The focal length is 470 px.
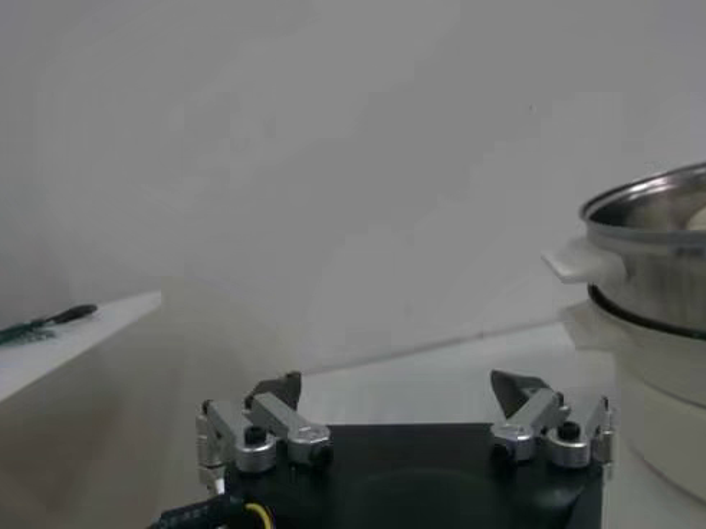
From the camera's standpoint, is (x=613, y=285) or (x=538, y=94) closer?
(x=613, y=285)

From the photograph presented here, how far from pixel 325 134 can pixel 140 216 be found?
0.33 metres

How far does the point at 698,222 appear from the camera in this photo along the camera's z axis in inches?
16.55

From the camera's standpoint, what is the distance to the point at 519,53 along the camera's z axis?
644 millimetres

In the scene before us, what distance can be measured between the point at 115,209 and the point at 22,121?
0.628ft

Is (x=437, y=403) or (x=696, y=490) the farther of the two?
(x=437, y=403)

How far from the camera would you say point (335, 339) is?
768 mm

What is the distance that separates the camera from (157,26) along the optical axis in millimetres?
692

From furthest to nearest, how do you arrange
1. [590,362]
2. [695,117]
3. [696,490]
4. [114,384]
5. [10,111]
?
[114,384]
[10,111]
[695,117]
[590,362]
[696,490]

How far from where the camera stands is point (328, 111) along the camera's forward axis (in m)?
0.69

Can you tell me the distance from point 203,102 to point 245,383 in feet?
1.49

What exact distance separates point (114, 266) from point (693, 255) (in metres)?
0.79

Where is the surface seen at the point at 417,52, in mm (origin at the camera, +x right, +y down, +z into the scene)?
(91, -297, 659)

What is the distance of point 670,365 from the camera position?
0.32 m

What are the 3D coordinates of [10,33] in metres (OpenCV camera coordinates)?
(-0.508, -0.343, 0.721)

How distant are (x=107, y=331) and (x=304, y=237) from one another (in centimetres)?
30.1

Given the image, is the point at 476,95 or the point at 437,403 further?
the point at 476,95

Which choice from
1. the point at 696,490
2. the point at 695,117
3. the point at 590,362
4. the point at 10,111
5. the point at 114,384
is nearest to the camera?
the point at 696,490

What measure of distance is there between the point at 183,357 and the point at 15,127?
17.52 inches

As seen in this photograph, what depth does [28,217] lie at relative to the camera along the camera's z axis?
0.79 metres

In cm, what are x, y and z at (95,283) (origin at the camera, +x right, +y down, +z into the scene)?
(-42.7, 3.2, 79.8)

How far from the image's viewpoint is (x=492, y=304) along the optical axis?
0.72 metres

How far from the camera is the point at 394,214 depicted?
713mm
